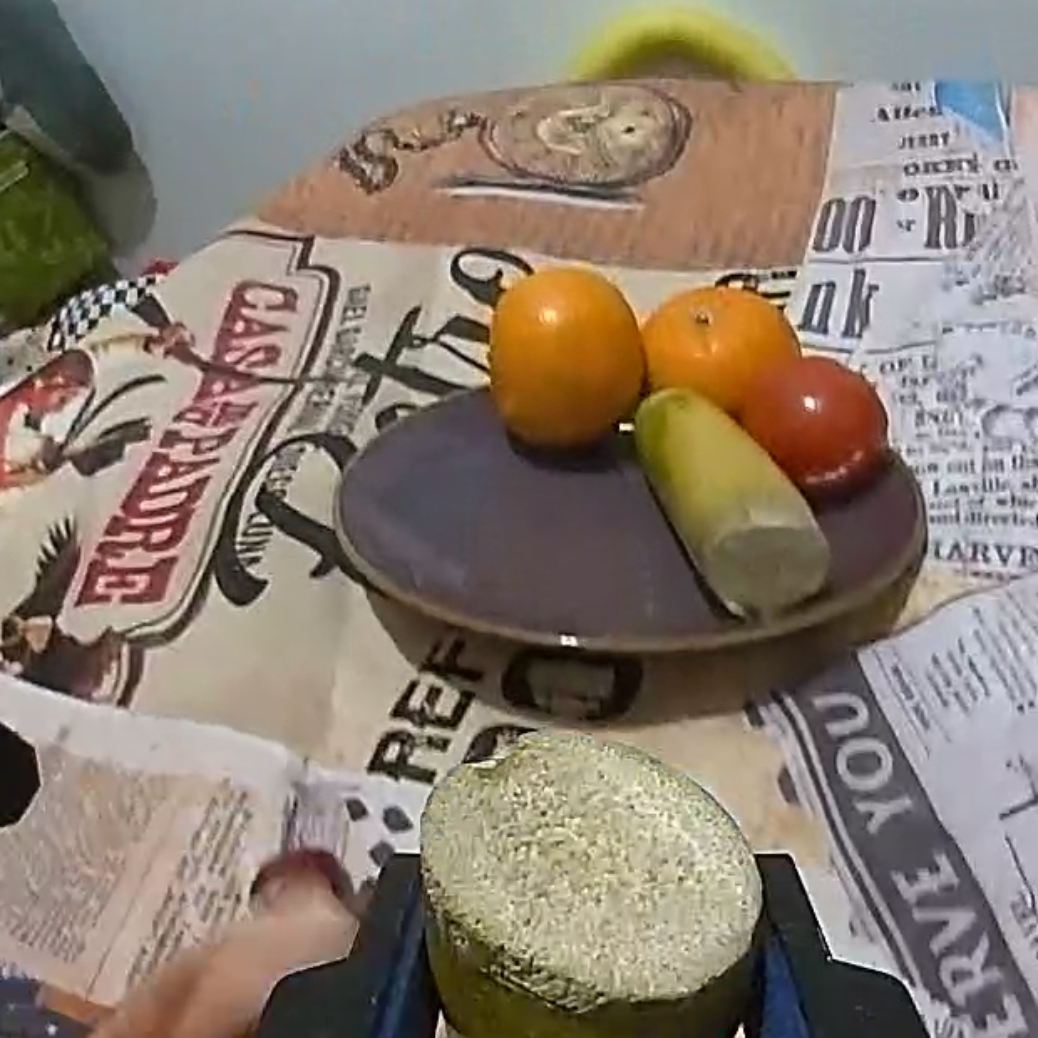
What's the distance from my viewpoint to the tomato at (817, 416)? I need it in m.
0.332
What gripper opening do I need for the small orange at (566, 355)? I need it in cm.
5.5
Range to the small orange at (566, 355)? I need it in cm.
35.3
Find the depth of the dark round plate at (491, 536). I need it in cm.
34.6
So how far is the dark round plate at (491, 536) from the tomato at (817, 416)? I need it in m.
0.116
